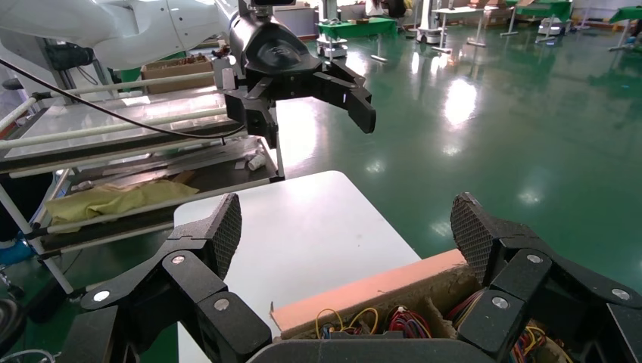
Q1. Is the spot at (x=351, y=26) at a shallower depth than the spot at (x=602, y=134)? Yes or no?
A1. no

Q2. Is the spot at (x=210, y=118) at a shallower depth than the spot at (x=563, y=88)? Yes or no?
A2. yes

Q3. Is the spot at (x=534, y=246) at a shallower depth than the spot at (x=250, y=144)? Yes or no?
A3. yes

